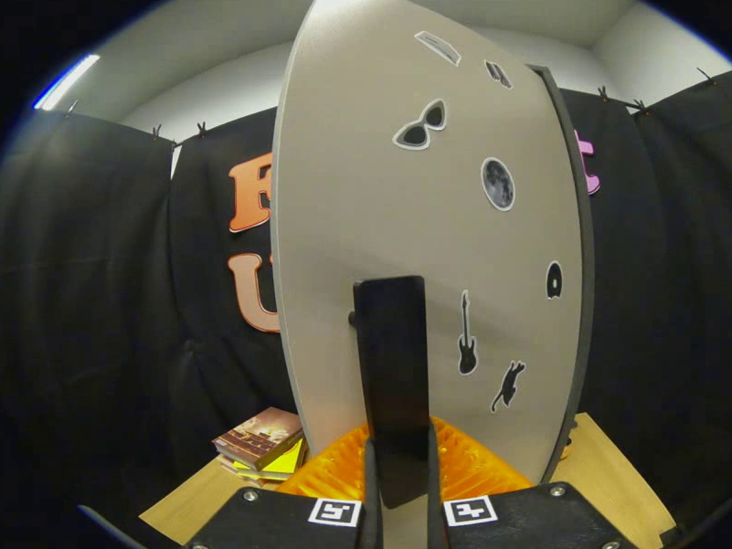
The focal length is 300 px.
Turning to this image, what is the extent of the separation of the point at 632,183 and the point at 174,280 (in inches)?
62.86

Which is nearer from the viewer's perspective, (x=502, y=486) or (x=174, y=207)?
(x=502, y=486)

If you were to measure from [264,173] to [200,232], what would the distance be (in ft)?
1.061

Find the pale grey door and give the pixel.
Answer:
(362,214)

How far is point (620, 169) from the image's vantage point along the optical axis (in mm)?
638

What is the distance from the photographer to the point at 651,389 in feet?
1.901

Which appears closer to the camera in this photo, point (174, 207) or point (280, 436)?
point (280, 436)

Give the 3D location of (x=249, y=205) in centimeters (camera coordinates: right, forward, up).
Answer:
(-38.3, 90.2, 25.7)

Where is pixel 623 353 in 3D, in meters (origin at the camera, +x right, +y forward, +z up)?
(0.783, 0.635, -0.266)

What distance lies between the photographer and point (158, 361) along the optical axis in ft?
2.669

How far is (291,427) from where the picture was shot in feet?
2.095

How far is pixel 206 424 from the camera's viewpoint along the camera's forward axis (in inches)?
32.86

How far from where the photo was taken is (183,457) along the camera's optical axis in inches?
29.43

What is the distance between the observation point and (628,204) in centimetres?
63.5

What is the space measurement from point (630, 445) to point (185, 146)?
228.7 centimetres

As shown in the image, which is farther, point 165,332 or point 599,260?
point 165,332

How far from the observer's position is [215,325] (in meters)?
0.915

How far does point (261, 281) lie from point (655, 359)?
1.299m
